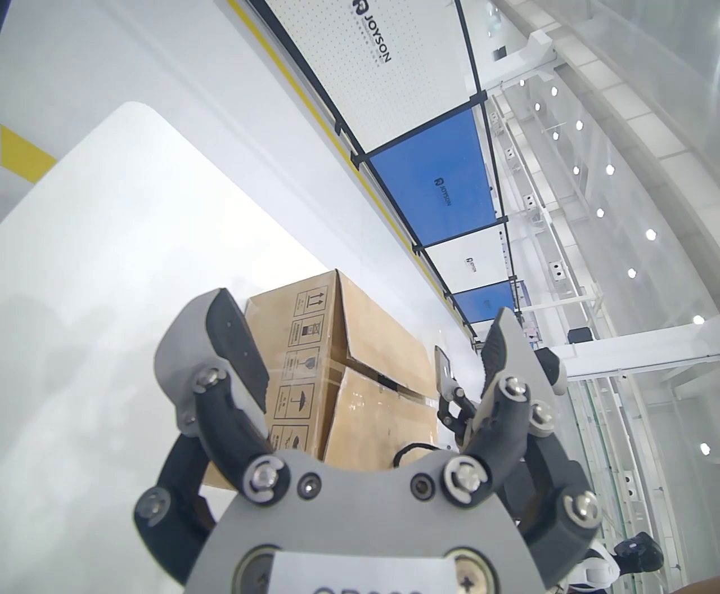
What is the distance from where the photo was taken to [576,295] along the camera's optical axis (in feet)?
18.529

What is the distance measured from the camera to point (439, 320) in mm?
3977

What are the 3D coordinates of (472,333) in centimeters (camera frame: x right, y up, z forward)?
(234.1, -78.3, 587.7)

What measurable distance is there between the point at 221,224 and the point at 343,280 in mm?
209

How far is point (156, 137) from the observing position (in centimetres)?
32.2

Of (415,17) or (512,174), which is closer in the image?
(415,17)

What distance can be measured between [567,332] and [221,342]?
24.164 ft

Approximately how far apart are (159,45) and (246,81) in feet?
1.543

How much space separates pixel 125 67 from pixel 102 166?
3.507 ft

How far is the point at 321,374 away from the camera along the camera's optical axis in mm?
264

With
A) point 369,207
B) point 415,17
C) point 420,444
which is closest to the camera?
point 420,444

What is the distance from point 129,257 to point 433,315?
368.2cm

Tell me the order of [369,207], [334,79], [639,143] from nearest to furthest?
[334,79] → [369,207] → [639,143]

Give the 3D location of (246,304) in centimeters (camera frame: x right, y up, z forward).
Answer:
(-17.6, -0.9, 39.4)

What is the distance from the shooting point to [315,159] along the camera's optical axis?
1.857 meters

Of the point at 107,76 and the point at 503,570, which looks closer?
the point at 503,570

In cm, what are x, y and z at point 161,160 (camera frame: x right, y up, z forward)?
(-25.8, 17.3, 32.4)

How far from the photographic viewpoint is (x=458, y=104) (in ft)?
6.533

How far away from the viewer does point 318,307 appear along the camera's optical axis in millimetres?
309

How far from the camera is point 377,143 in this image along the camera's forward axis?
2.286 meters

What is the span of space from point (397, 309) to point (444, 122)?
1.642m

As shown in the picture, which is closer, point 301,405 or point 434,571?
point 434,571

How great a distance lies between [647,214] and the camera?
14.820 feet
